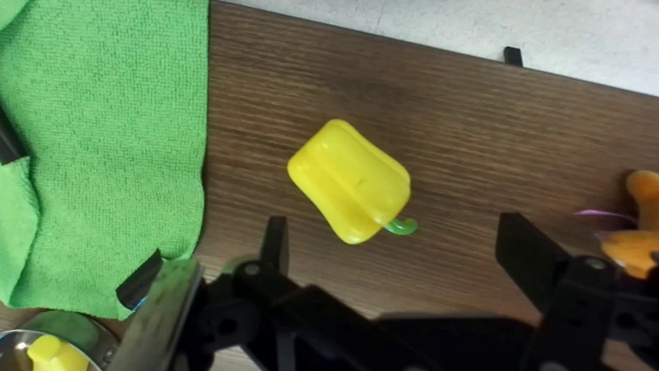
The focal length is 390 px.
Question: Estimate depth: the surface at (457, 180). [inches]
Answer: About 9 inches

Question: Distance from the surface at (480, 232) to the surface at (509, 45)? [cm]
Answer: About 77 centimetres

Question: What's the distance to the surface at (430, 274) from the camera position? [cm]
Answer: About 25 centimetres

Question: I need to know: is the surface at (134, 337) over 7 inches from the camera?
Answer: No

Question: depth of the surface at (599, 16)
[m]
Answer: About 0.82 metres

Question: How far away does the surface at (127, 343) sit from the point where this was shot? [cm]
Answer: About 8 centimetres

